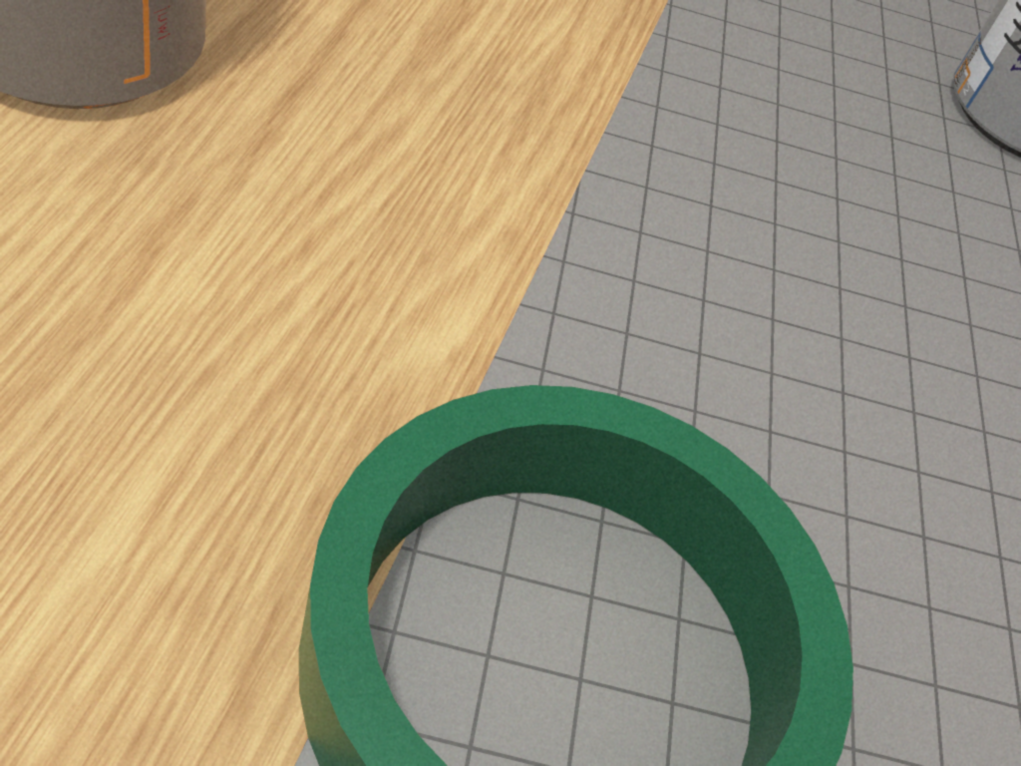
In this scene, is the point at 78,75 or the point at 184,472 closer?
the point at 184,472

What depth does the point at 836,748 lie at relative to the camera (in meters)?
0.194

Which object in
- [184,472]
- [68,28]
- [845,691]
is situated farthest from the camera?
[68,28]

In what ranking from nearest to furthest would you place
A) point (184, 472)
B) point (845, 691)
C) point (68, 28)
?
point (845, 691), point (184, 472), point (68, 28)

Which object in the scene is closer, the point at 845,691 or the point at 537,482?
the point at 845,691

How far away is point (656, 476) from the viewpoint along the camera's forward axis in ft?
0.756

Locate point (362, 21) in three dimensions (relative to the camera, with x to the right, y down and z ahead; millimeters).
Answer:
(-41, -101, 328)

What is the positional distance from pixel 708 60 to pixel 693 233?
78 millimetres

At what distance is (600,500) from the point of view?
0.242m

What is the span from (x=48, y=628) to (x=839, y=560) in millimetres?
156

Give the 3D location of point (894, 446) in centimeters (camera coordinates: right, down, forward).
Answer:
(8.9, 1.5, 27.2)

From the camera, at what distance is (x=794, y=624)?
209 millimetres

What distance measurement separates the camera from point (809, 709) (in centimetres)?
19.7

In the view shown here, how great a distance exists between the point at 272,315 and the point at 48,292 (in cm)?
4.6

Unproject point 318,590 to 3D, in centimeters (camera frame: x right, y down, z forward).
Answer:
(-3.1, 3.4, 19.1)

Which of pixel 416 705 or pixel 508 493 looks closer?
pixel 416 705

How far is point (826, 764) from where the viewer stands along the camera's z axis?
0.629 ft

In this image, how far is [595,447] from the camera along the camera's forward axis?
0.752 ft

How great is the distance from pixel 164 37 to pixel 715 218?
0.471 feet

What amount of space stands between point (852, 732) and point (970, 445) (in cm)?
8.6

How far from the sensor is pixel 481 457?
22.4cm

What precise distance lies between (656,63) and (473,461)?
17.2 centimetres

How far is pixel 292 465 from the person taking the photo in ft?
0.766
